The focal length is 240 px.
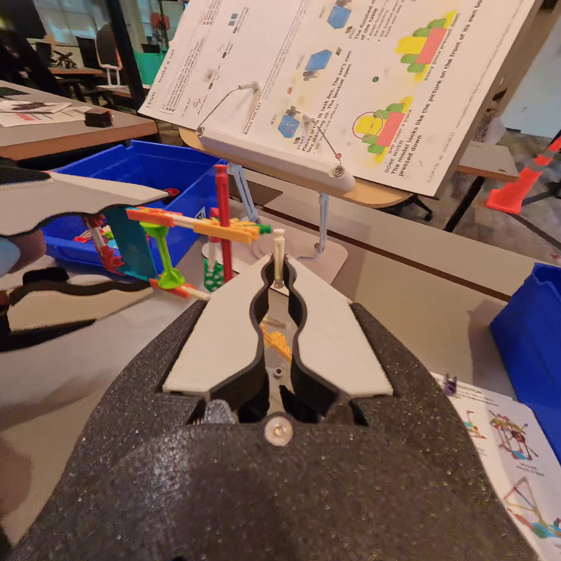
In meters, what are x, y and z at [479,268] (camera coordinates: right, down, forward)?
(0.360, -0.021, 0.427)

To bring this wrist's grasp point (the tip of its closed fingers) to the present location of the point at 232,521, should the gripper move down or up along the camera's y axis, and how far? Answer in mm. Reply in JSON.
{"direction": "down", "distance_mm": 55}

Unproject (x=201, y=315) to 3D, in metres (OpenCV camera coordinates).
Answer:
(-0.030, 0.013, 0.088)

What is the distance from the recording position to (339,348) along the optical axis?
0.075m

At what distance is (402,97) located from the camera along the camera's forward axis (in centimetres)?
23.6

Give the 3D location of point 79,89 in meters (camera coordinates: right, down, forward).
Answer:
(-2.081, -1.969, 2.431)

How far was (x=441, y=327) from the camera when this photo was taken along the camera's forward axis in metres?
0.324

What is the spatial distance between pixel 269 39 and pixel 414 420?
420mm

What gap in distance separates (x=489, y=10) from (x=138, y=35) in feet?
24.512

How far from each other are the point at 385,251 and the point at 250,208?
26.4 cm

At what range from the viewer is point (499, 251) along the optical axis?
47.5 centimetres

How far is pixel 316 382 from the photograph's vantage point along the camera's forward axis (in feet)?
0.223

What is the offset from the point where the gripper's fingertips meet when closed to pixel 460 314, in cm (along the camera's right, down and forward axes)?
(26.3, 6.5, 19.3)

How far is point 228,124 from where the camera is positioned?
0.308 meters

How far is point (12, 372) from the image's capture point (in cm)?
24.4

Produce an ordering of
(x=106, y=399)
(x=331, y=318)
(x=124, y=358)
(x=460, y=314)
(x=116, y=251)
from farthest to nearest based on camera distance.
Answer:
(x=460, y=314) → (x=116, y=251) → (x=124, y=358) → (x=331, y=318) → (x=106, y=399)

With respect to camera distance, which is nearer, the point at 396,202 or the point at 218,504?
the point at 218,504

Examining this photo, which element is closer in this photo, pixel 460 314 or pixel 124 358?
pixel 124 358

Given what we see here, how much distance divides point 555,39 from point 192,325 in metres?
8.672

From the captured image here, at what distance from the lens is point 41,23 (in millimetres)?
3902

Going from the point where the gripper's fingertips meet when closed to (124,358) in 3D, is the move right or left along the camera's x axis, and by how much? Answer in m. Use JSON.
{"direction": "left", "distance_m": 0.175}

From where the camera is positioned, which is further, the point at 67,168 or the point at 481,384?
the point at 67,168

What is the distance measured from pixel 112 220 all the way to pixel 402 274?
40.3 centimetres

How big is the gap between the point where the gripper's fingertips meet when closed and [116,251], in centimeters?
25.7

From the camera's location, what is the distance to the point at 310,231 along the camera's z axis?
0.479m

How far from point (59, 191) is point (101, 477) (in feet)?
0.506

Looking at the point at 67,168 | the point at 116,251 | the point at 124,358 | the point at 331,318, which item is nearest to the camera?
the point at 331,318
